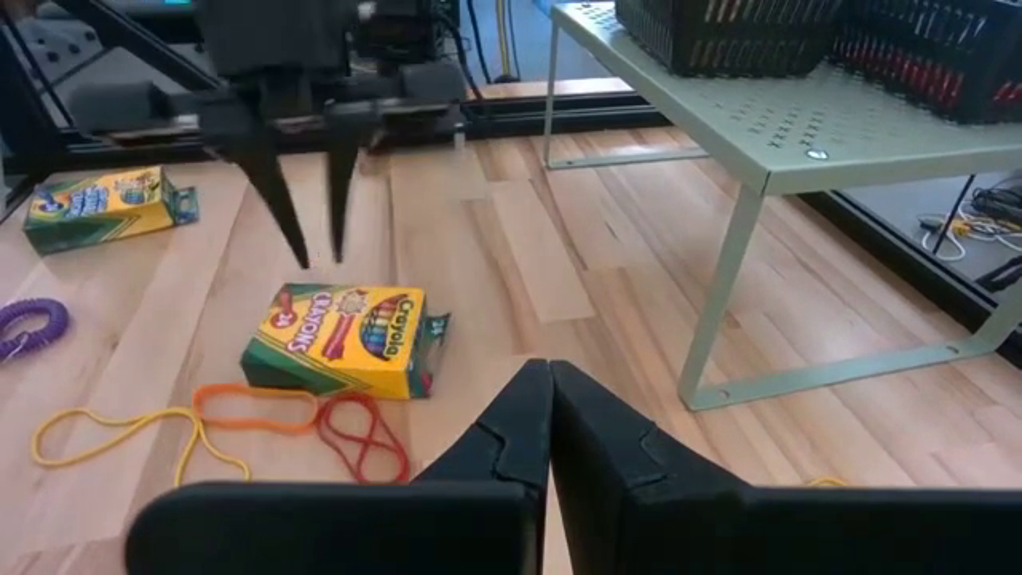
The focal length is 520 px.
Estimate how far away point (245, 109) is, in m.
0.251
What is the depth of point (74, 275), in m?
0.393
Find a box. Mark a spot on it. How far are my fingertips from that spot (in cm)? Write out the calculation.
Where the fingertips would meet: at (556, 379), depth ≈ 10.9 cm
Box: at (348, 337), depth ≈ 30.7 cm
Ahead = object depth − fingertip depth = 30.7 − 10.9 = 19.8 cm
Right of the fingertips ≈ -10.4 cm
Down from the fingertips ≈ 0.9 cm
Distance = √(ahead² + right² + down²) = √(19.8² + (-10.4)² + 0.9²) = 22.4 cm
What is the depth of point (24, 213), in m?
0.458
